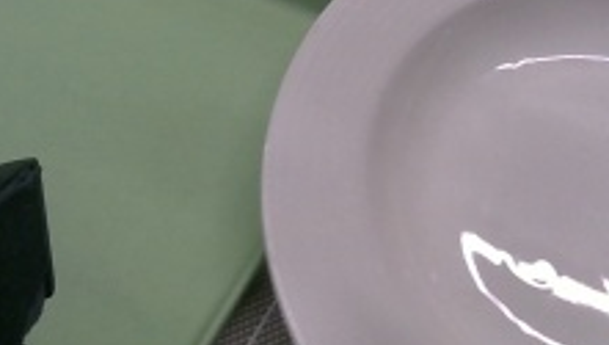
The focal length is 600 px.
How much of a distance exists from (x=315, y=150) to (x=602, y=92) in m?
0.10

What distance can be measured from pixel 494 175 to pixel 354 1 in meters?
0.07

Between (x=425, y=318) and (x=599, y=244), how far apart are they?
62 mm

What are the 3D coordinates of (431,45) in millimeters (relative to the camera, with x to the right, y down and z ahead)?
(43, -43, 202)

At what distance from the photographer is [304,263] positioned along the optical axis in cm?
16.8

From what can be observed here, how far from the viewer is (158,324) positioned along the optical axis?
195 millimetres

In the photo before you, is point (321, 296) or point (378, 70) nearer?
point (321, 296)

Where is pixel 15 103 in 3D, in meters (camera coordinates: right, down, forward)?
(-0.116, -0.028, 0.236)

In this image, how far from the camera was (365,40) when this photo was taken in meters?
0.20

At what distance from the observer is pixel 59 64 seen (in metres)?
0.24

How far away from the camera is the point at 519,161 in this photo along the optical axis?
20.0cm

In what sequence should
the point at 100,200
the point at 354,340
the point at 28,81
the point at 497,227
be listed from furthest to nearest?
the point at 28,81
the point at 100,200
the point at 497,227
the point at 354,340

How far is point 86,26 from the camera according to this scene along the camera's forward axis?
24.8cm

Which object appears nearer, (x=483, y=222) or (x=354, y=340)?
(x=354, y=340)

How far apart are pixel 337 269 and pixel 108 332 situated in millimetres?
82

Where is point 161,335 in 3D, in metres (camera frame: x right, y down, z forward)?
(-0.046, 0.052, 0.194)

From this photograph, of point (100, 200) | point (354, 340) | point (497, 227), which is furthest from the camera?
point (100, 200)

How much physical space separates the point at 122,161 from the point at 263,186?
0.07 m

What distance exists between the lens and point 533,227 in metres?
0.19

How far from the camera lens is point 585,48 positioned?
0.692 feet

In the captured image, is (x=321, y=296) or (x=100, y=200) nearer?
(x=321, y=296)

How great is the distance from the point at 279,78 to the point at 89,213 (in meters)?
0.09

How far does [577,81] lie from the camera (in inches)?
8.22
